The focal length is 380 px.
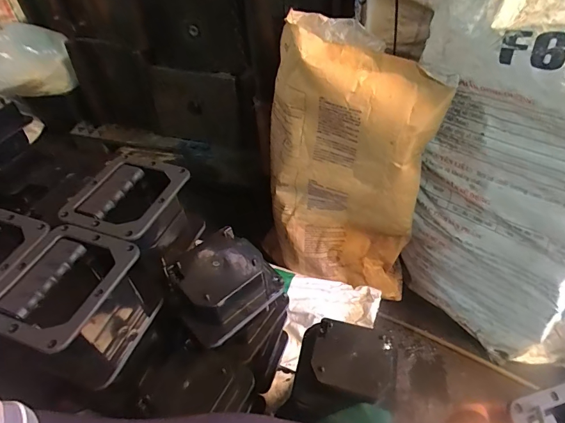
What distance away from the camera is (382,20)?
2.816 ft

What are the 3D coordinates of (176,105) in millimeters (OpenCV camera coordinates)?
(-412, -412, 1496)

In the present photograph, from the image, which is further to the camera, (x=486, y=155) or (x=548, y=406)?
(x=486, y=155)

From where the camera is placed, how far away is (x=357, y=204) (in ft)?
2.790

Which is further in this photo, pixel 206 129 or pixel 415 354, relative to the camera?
pixel 206 129

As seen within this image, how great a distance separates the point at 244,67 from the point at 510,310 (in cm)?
105.6

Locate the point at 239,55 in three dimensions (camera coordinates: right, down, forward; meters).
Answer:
(-0.142, -0.522, 1.279)

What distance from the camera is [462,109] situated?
701 millimetres

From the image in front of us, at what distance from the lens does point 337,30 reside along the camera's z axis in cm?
72.2

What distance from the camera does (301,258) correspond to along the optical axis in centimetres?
98.8

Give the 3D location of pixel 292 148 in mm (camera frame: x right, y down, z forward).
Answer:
(23, -138, 835)

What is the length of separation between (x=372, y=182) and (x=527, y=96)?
30.8 cm

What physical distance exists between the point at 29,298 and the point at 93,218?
0.426 feet

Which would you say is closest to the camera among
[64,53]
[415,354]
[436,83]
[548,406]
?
[548,406]

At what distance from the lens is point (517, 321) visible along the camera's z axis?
810 mm

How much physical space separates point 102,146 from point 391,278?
4.119 ft

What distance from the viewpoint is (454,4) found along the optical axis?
23.47 inches

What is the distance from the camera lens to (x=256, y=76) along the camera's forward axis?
120.5 centimetres

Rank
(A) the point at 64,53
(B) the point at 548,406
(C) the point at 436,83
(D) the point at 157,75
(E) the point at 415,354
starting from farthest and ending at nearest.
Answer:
(A) the point at 64,53, (D) the point at 157,75, (E) the point at 415,354, (C) the point at 436,83, (B) the point at 548,406

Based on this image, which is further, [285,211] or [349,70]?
[285,211]

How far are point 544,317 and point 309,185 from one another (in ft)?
1.795

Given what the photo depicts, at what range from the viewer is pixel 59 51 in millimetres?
1569

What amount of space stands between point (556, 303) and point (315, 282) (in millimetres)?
502
